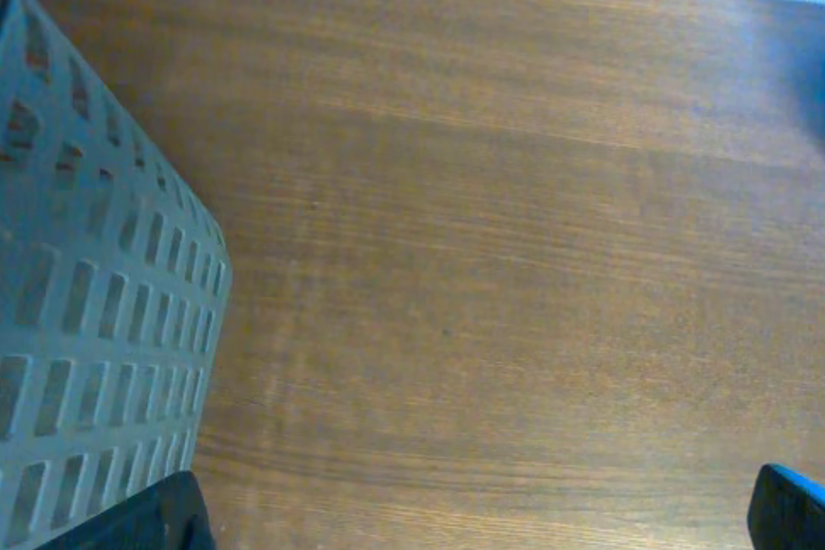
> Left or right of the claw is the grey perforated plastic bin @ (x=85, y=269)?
left
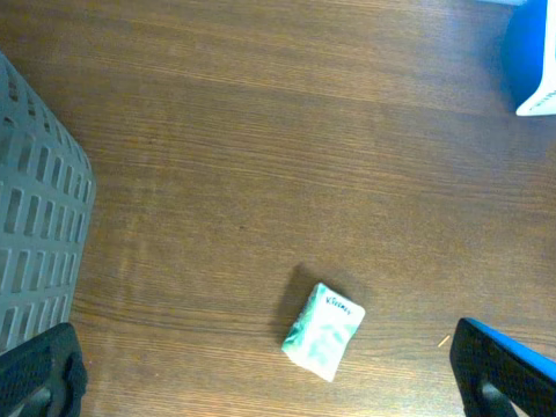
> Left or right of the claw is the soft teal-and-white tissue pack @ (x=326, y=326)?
right
